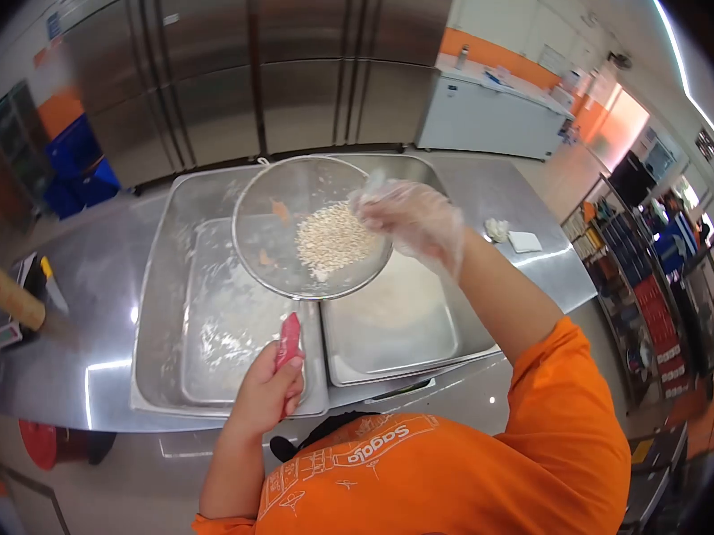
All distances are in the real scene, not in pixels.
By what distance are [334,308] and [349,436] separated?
0.272 meters

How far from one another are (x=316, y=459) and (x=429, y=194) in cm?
32.0

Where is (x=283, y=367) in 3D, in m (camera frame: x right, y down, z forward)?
(-0.077, 0.106, 0.269)

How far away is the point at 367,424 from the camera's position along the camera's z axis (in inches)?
14.05

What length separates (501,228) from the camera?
2.460ft

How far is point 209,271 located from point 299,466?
1.612 feet

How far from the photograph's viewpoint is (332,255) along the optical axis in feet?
1.297

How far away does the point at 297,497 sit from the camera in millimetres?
194

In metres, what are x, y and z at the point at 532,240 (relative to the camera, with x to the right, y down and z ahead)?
(0.589, -0.096, 0.777)

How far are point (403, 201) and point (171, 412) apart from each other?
423 mm

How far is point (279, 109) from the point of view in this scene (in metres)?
1.553

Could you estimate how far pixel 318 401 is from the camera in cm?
35.0

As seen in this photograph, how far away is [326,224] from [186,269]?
1.260 feet

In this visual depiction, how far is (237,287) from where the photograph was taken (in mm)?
572

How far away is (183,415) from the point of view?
11.30 inches

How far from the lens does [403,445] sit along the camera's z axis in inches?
9.26

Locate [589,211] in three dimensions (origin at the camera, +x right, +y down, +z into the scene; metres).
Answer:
(1.924, -0.488, 1.610)
